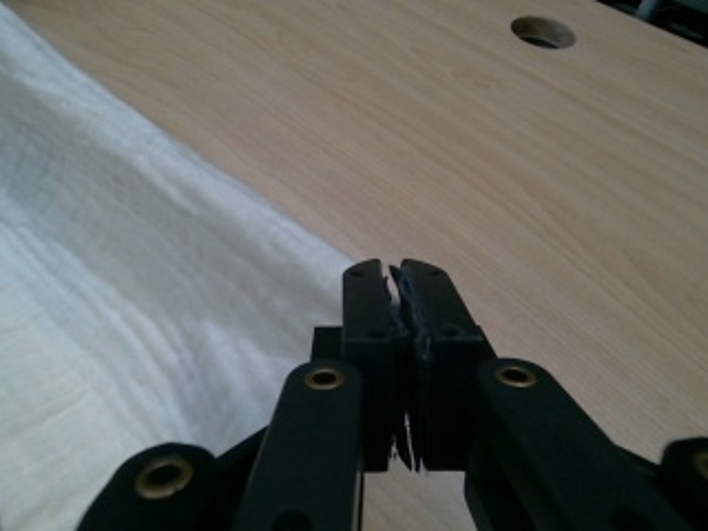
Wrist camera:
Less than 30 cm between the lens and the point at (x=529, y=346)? yes
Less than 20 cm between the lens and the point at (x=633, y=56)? no
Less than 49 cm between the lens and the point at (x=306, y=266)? yes
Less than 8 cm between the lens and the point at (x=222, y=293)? no
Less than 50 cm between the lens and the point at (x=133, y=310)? yes
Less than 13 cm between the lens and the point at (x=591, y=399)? no
